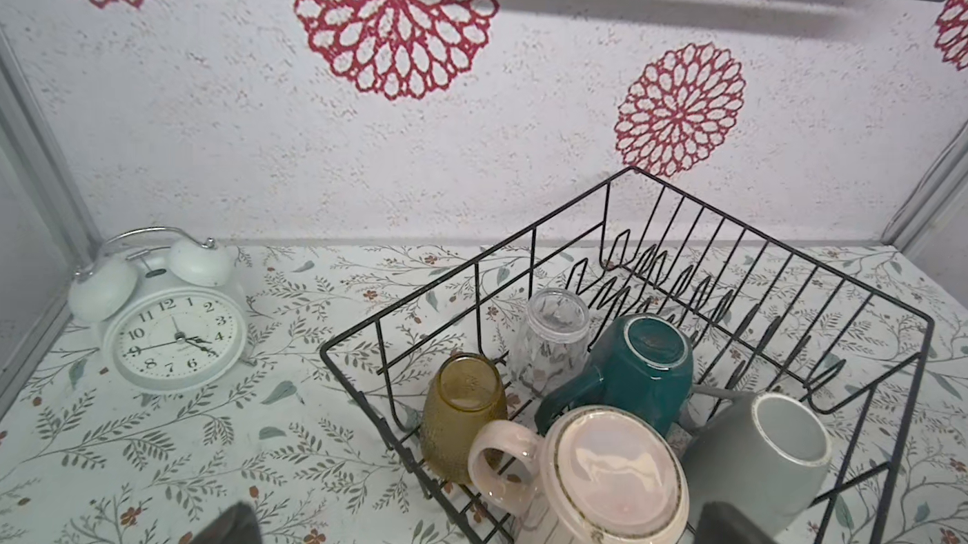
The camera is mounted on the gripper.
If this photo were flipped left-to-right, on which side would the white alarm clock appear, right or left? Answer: Right
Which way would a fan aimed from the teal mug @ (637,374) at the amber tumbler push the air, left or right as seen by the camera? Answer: Left
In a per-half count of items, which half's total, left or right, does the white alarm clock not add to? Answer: Right
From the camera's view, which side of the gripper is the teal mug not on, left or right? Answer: Left
